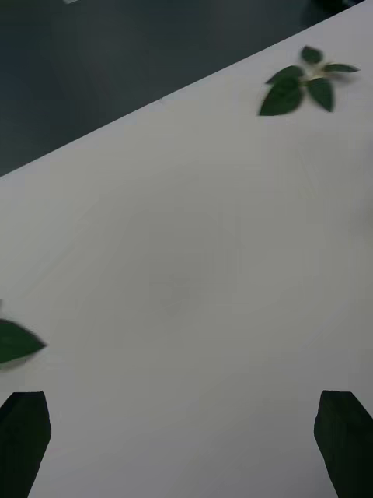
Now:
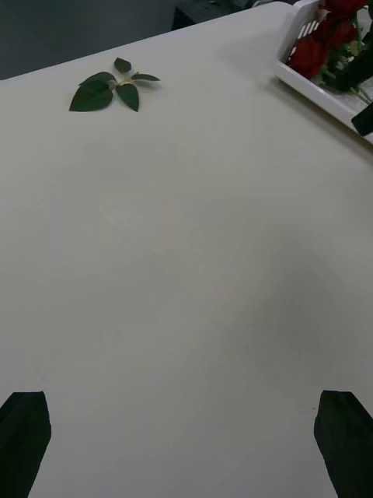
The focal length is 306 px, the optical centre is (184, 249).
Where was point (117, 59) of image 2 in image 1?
[305, 48]
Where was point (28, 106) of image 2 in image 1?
[217, 112]
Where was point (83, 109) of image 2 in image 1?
[273, 113]
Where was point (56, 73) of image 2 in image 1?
[241, 72]
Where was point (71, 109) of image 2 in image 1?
[260, 113]
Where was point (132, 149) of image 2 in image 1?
[331, 160]
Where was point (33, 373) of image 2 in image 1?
[248, 418]
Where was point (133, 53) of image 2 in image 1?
[321, 38]
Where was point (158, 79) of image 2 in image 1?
[355, 69]
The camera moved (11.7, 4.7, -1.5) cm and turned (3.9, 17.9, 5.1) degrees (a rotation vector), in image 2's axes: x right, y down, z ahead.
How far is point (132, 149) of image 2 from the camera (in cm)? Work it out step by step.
In image 1: (331, 160)
Lens distortion: small
Corrected for the turn = (331, 160) rotated by (-3.9, -17.9, -5.1) degrees = (218, 182)
Shift in x = 218 − 132 = 86 px
Pixels from centre = 218 − 184 = 34 px
Depth = (focal length × move right − pixels from centre × move ahead) ÷ shift = (306 × 11.7 − 34 × (-1.5)) ÷ 86 = (3580.2 − (-51)) ÷ 86 = 3631.2 ÷ 86 = 42.2 cm
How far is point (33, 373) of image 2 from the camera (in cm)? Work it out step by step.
In image 1: (248, 418)
Lens distortion: small
Corrected for the turn = (248, 418) rotated by (-3.9, -17.9, -5.1) degrees = (168, 440)
Shift in x = 168 − 33 = 135 px
Pixels from centre = 168 − 184 = -16 px
Depth = (focal length × move right − pixels from centre × move ahead) ÷ shift = (306 × 11.7 − (-16) × (-1.5)) ÷ 135 = (3580.2 − 24) ÷ 135 = 3556.2 ÷ 135 = 26.3 cm
